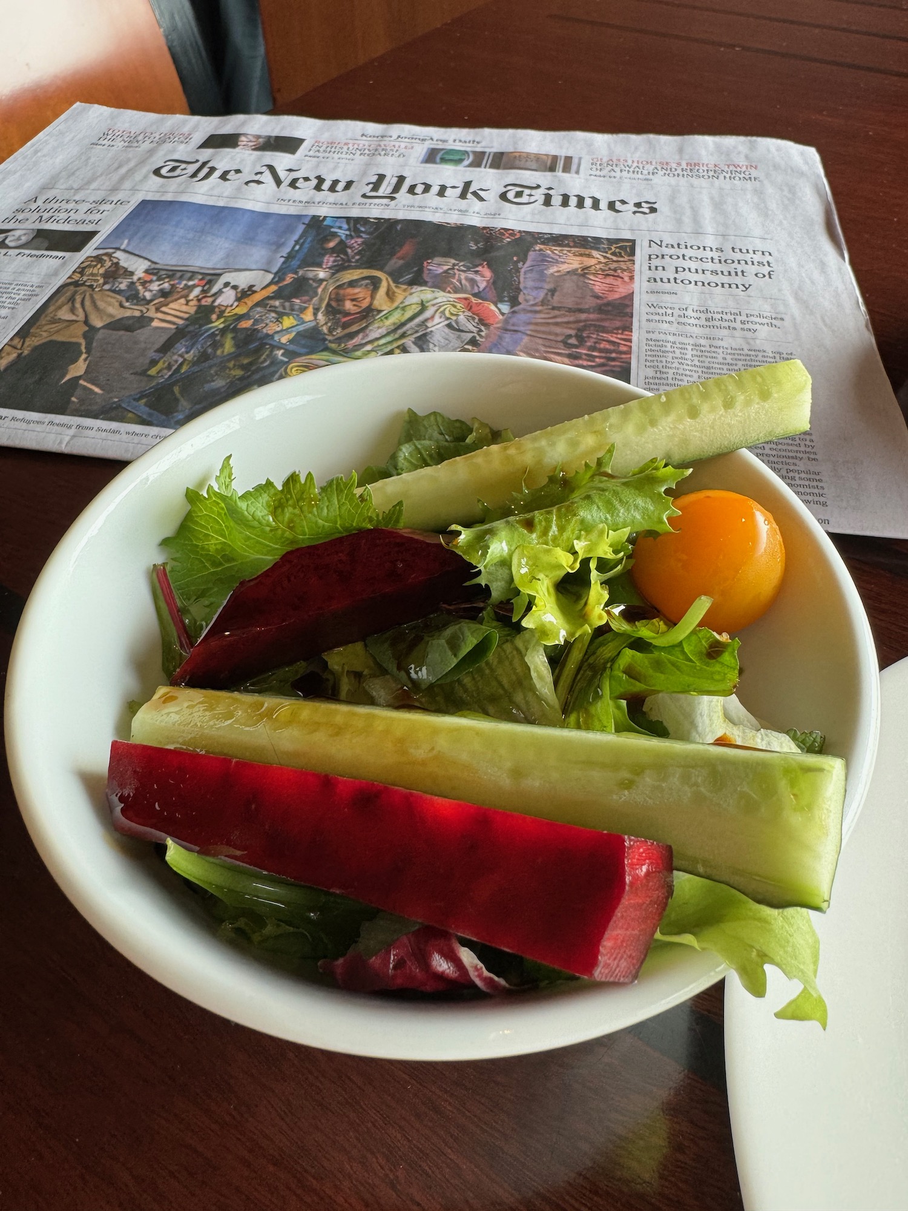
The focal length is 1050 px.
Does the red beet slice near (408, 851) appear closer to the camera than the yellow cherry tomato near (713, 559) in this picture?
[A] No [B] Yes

B

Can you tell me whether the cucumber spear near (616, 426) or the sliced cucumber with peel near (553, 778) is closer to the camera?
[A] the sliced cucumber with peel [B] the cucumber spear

A

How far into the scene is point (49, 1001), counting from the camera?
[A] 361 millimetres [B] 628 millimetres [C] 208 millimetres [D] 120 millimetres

C

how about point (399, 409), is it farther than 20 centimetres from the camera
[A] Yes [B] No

A

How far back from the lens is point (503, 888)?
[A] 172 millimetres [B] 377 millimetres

A

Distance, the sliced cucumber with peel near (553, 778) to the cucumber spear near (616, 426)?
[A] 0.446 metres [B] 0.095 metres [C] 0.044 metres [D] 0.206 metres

B

